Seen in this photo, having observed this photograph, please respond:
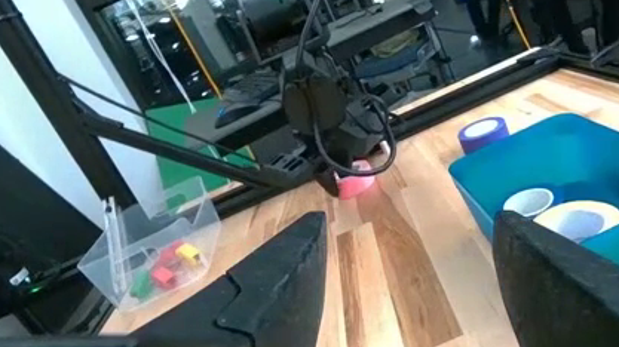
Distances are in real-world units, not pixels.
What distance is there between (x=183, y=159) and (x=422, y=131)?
0.37 metres

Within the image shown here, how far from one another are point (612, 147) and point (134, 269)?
0.55 m

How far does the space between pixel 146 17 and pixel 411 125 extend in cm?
296.7

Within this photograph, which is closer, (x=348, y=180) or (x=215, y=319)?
(x=215, y=319)

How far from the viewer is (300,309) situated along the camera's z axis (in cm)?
8.3

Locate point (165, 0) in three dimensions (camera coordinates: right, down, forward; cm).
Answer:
(-93.2, -113.6, 324.8)

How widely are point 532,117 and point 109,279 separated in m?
0.57

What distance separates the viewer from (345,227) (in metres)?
0.57

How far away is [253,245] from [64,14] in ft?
9.58

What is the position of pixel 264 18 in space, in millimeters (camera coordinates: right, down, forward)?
(-45, -161, 503)

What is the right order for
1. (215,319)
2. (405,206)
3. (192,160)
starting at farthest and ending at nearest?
(192,160)
(405,206)
(215,319)

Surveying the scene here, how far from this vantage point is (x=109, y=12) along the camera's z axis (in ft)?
10.72

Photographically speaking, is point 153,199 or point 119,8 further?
point 119,8

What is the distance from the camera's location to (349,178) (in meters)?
0.66

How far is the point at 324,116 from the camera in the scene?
50.8cm

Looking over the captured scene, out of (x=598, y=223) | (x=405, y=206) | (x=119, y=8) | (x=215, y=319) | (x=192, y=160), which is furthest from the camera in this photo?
(x=119, y=8)

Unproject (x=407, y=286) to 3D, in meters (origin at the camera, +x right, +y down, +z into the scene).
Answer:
(0.086, 0.099, 0.418)

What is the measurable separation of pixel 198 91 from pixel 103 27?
703mm

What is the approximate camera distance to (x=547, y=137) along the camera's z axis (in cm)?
42.4

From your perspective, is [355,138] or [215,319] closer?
[215,319]

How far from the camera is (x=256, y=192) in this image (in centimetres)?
80.5

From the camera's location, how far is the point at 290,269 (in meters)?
0.08

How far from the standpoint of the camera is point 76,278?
84.7cm
